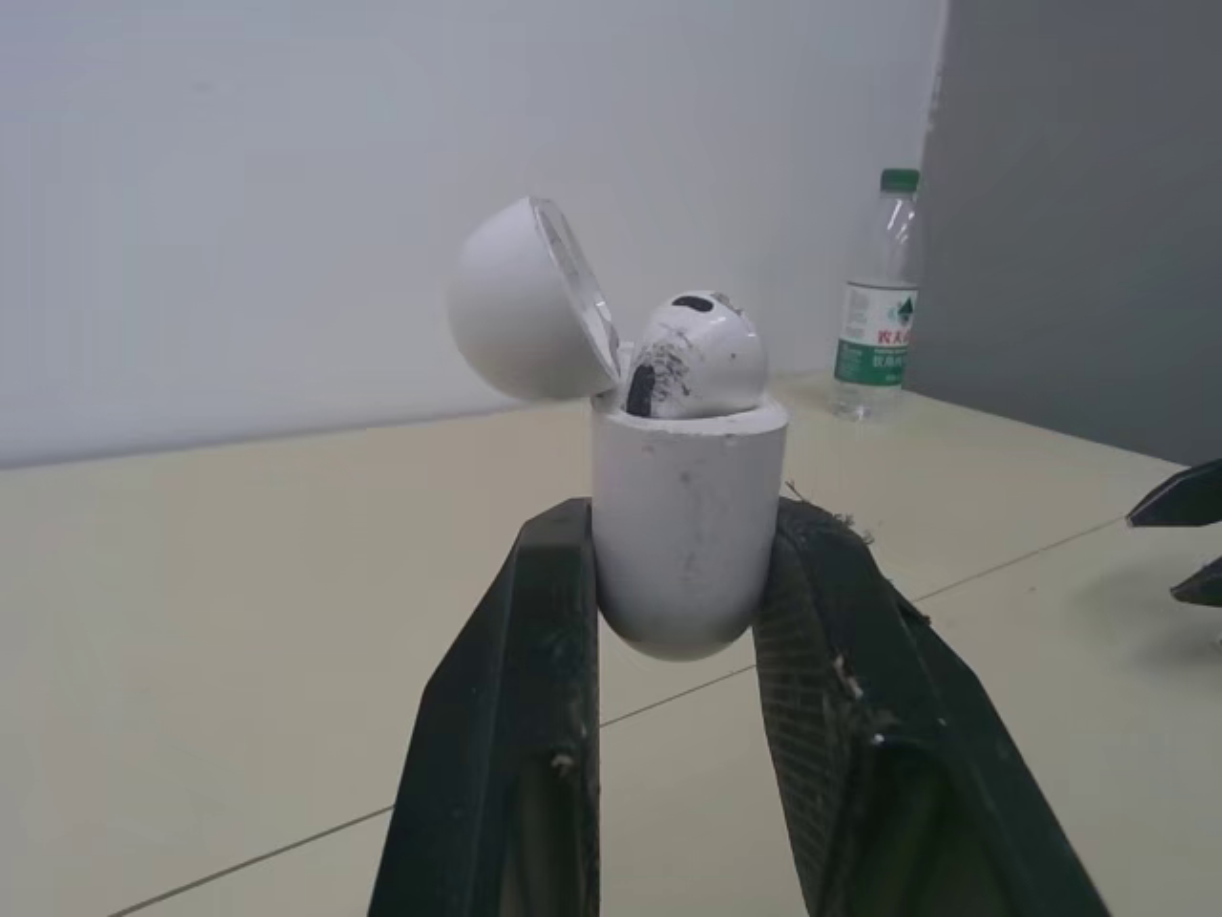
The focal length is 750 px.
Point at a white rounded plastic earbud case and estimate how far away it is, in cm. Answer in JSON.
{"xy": [690, 428], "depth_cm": 7.3}
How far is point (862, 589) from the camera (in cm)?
7.0
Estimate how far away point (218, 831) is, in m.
0.226
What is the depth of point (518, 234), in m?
0.070
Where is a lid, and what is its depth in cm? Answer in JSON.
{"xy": [531, 329], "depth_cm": 7.0}
